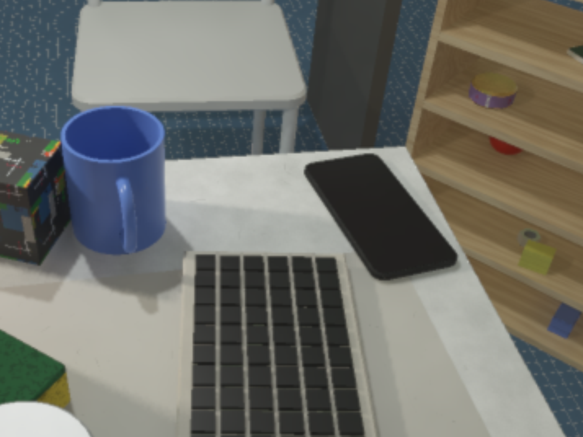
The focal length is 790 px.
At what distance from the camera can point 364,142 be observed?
190.3 centimetres

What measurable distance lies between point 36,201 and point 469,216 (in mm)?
1298

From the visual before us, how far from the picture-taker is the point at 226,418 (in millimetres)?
501

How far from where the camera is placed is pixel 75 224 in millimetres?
635

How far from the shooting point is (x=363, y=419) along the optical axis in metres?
0.515

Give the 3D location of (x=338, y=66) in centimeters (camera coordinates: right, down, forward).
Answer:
(11.6, -38.2, 203.9)

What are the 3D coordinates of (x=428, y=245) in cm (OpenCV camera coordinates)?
(11.3, 2.3, 66.8)

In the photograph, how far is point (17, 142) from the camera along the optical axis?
613 mm

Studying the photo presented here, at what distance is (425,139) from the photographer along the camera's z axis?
65.71 inches

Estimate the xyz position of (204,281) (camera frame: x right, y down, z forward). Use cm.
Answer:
(-6.6, 4.8, 59.8)

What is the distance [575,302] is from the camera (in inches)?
61.98

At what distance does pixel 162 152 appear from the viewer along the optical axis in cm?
61.5

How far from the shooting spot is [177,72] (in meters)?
1.526
